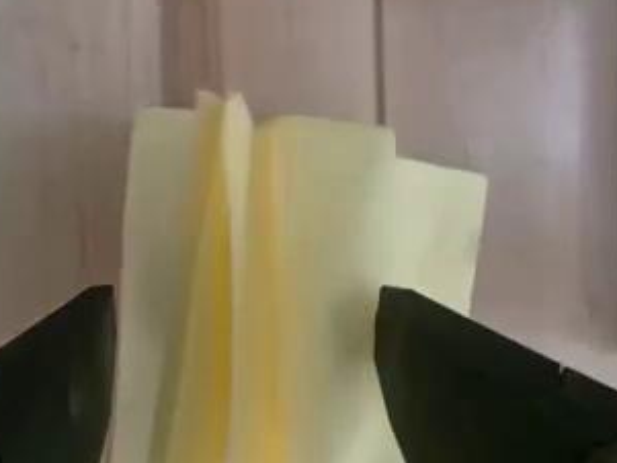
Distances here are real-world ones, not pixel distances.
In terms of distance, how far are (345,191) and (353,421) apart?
0.04 metres

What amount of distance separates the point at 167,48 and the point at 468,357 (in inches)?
2.87

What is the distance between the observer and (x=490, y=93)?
0.469 feet

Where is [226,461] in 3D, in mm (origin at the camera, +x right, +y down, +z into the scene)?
(-14, 38, 111)

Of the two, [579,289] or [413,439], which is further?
[579,289]

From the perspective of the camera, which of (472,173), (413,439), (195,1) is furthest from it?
(472,173)

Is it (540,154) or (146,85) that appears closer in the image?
(146,85)

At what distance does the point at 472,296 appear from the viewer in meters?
0.14

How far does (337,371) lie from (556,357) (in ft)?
0.19

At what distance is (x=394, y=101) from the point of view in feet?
0.44

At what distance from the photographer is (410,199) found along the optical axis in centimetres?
12.7

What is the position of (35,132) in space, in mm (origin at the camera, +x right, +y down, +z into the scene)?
(-47, -17, 109)

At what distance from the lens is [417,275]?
0.423 feet

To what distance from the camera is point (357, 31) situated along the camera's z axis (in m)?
0.13

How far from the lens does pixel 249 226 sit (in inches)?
4.38

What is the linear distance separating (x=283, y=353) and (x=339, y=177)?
1.23 inches

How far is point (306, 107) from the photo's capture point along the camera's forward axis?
5.03 inches

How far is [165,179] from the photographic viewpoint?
4.33 inches

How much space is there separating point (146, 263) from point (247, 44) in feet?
0.15

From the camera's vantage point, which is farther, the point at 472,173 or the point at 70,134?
the point at 472,173

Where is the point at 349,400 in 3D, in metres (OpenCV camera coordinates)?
(0.006, 0.029, 0.119)

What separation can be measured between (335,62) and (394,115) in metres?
0.02

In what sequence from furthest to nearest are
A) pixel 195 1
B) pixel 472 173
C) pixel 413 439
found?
pixel 472 173
pixel 195 1
pixel 413 439
